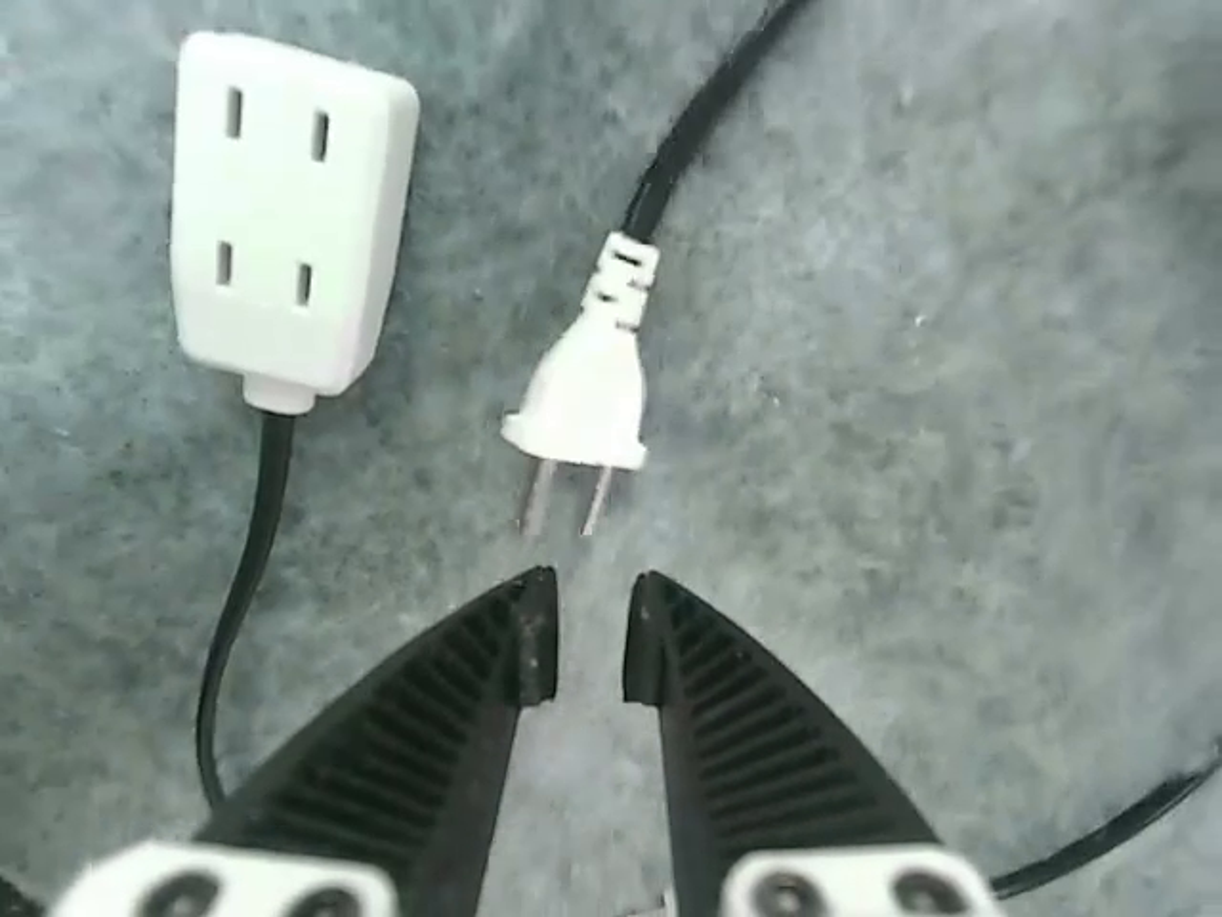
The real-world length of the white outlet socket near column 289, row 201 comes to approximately 5.7 cm.
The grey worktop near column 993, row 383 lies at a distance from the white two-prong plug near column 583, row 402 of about 7.5 cm.
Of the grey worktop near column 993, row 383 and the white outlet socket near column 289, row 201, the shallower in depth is the white outlet socket.
